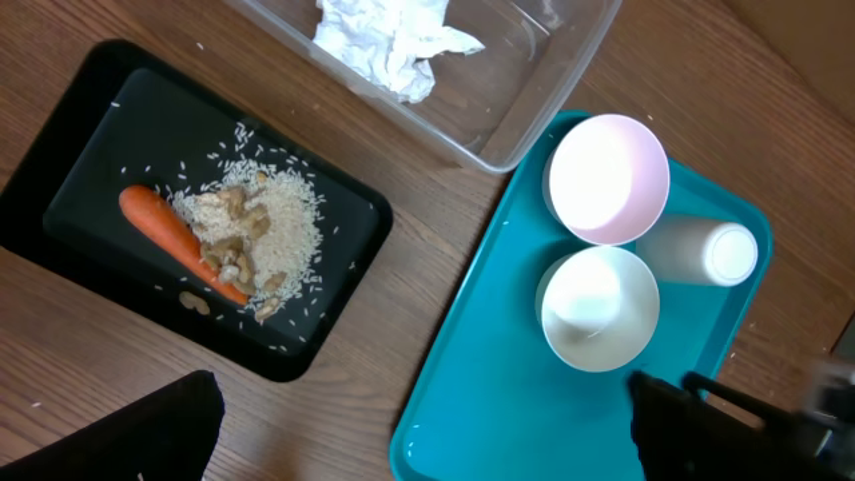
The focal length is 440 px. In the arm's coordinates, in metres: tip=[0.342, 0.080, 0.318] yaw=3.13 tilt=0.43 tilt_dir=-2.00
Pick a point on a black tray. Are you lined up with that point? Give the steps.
Black tray: at (138, 119)
Where the gripper would land: (366, 256)
Error right in the picture ~ -0.194 m
Error up in the picture ~ 0.119 m
Picture right, in the arm's axes = (cos(yaw), sin(yaw)) = (cos(3.13), sin(3.13)) = (-1.000, 0.012)
Picture up, in the arm's axes = (-sin(yaw), cos(yaw)) = (-0.012, -1.000)
Move = error right * picture right + error up * picture up = -0.194 * (-1.000, 0.012) + 0.119 * (-0.012, -1.000) = (0.193, -0.121) m
New position = tip + move = (0.342, 0.080) + (0.193, -0.121) = (0.535, -0.041) m
Length of the move = sqrt(0.193**2 + (-0.121)**2) = 0.228 m
Lined up (within 0.02 m)? 0.228 >= 0.02, so no
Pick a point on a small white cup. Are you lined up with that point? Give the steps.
Small white cup: at (597, 291)
Where the gripper would land: (366, 256)
Error right in the picture ~ 0.233 m
Error up in the picture ~ -0.037 m
Picture right, in the arm's axes = (cos(yaw), sin(yaw)) = (cos(3.13), sin(3.13)) = (-1.000, 0.012)
Picture up, in the arm's axes = (-sin(yaw), cos(yaw)) = (-0.012, -1.000)
Move = error right * picture right + error up * picture up = 0.233 * (-1.000, 0.012) + (-0.037) * (-0.012, -1.000) = (-0.233, 0.040) m
New position = tip + move = (0.342, 0.080) + (-0.233, 0.040) = (0.109, 0.120) m
Length of the move = sqrt((-0.233)**2 + 0.040**2) = 0.236 m
Lined up (within 0.02 m)? 0.236 >= 0.02, so no
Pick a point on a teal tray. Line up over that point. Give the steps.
Teal tray: at (512, 416)
Where the gripper would land: (366, 256)
Error right in the picture ~ 0.151 m
Error up in the picture ~ -0.169 m
Picture right, in the arm's axes = (cos(yaw), sin(yaw)) = (cos(3.13), sin(3.13)) = (-1.000, 0.012)
Picture up, in the arm's axes = (-sin(yaw), cos(yaw)) = (-0.012, -1.000)
Move = error right * picture right + error up * picture up = 0.151 * (-1.000, 0.012) + (-0.169) * (-0.012, -1.000) = (-0.149, 0.171) m
New position = tip + move = (0.342, 0.080) + (-0.149, 0.171) = (0.193, 0.251) m
Length of the move = sqrt((-0.149)**2 + 0.171**2) = 0.227 m
Already lined up (within 0.02 m)? 0.227 >= 0.02, so no
